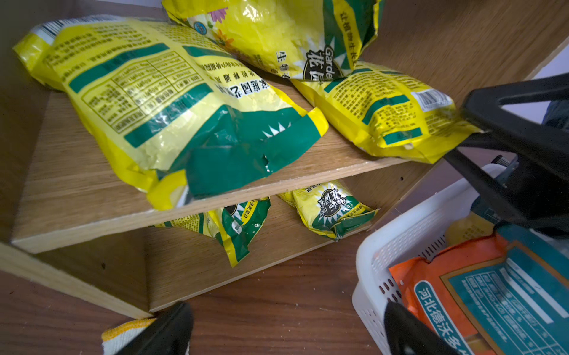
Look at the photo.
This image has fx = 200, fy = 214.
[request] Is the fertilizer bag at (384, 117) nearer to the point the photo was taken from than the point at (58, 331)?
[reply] Yes
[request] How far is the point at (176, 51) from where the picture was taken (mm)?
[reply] The depth is 106 mm.
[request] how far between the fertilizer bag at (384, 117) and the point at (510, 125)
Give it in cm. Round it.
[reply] I'd say 7 cm.
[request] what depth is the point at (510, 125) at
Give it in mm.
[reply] Roughly 112 mm from the viewpoint.
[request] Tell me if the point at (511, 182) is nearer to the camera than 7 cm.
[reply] No
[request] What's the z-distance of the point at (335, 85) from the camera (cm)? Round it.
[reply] Somewhere near 15 cm.
